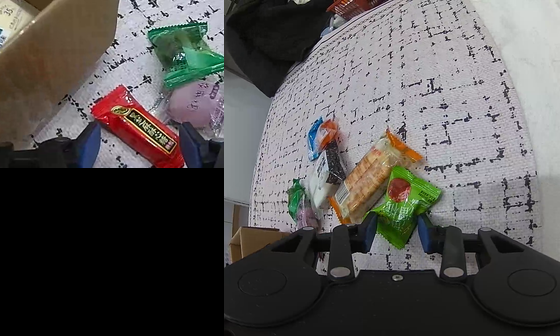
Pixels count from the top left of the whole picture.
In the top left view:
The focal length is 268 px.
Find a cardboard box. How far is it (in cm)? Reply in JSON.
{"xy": [57, 55], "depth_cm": 12.7}
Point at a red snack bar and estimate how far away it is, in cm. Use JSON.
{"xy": [138, 130], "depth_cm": 16.5}
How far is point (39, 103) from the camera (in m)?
0.136
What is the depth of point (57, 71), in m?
0.137
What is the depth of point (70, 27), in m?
0.125
